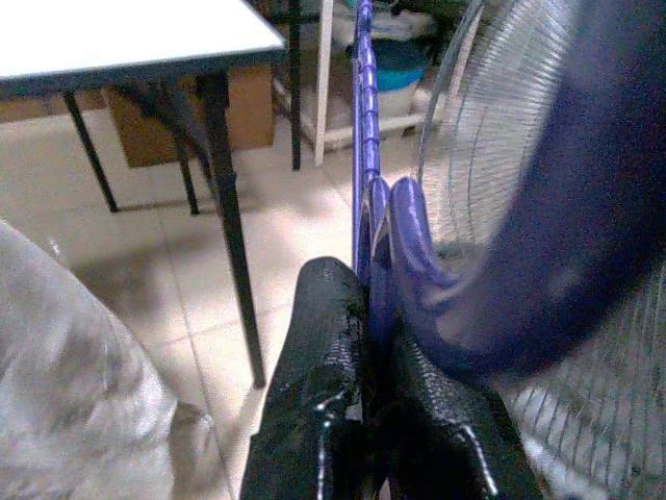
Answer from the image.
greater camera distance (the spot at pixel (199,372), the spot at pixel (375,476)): The spot at pixel (199,372)
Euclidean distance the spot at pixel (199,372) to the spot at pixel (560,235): 95.7 centimetres
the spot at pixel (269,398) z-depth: 6.3 centimetres
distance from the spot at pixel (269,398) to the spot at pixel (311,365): 0.9 centimetres
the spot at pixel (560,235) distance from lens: 5.4 centimetres
